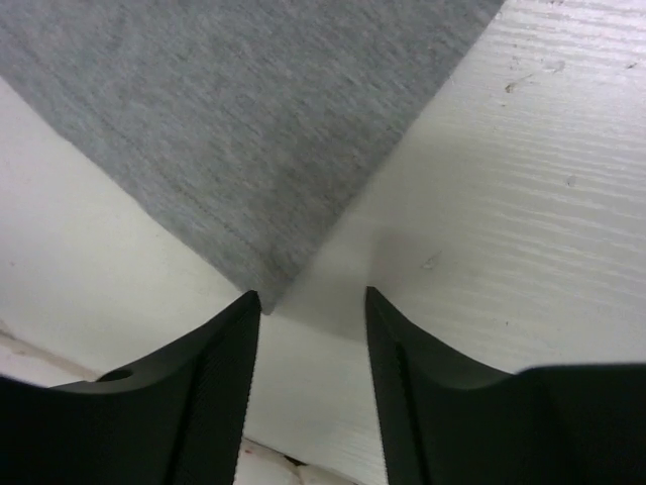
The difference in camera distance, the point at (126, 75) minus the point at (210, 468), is 0.07 m.
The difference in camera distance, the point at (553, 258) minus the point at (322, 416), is -0.05 m.
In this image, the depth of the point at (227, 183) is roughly 0.16 m.
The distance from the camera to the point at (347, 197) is 0.14 m.
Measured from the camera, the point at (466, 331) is 0.14 m away.
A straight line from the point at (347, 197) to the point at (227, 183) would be 0.05 m long.
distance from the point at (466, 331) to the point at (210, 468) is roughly 0.10 m
